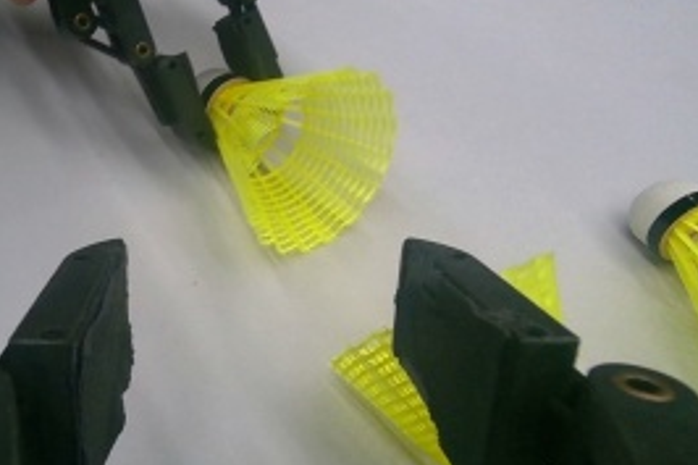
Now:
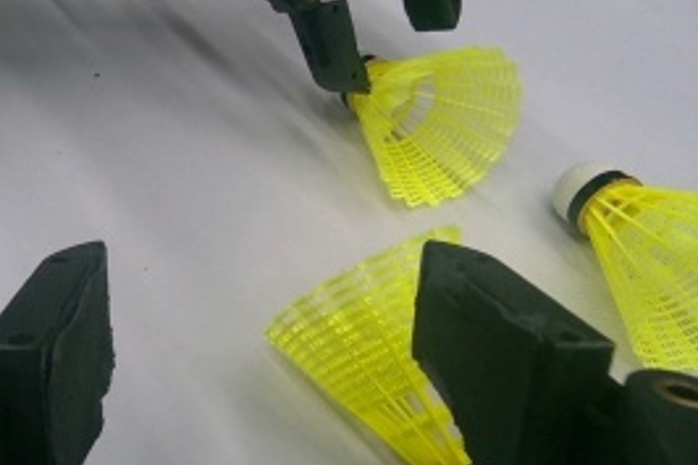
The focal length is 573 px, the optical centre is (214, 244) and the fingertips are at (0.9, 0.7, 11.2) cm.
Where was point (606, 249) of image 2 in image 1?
[697, 277]
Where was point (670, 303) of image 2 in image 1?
out of view
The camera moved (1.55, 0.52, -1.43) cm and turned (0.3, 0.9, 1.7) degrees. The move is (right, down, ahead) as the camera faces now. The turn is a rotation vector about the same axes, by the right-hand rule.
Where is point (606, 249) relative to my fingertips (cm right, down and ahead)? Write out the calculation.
In image 1: (697, 277)
Lens distortion: small
With the camera's turn undone = (697, 277) rotated by (-0.3, -0.9, -1.7) degrees = (683, 266)
Shift in x = 683 − 606 = 77 px
Pixels from centre = 683 − 214 = 469 px
Depth = (focal length × move right − pixels from centre × move ahead) ÷ shift = (573 × 1.55 − 469 × (-1.43)) ÷ 77 = (888.15 − (-670.67)) ÷ 77 = 1558.82 ÷ 77 = 20.2 cm
Right of the camera ≈ 14.0 cm
Down from the camera ≈ 0.2 cm
Offset = (right, down, depth) − fingertips = (14.0, 0.2, 20.2) − (0.9, 0.7, 11.2) = (13.1, -0.5, 9.0) cm
Is that point where the fingertips would close? no
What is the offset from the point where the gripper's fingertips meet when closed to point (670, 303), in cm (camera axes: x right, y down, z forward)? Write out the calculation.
In image 1: out of view, so can't triangulate
Depth ≈ 19.5 cm
Right of the camera ≈ 15.7 cm
Down from the camera ≈ 2.0 cm
Offset = (right, down, depth) − fingertips = (15.7, 2.0, 19.5) − (0.9, 0.7, 11.2) = (14.8, 1.3, 8.3) cm
Is that point where the fingertips would close? no
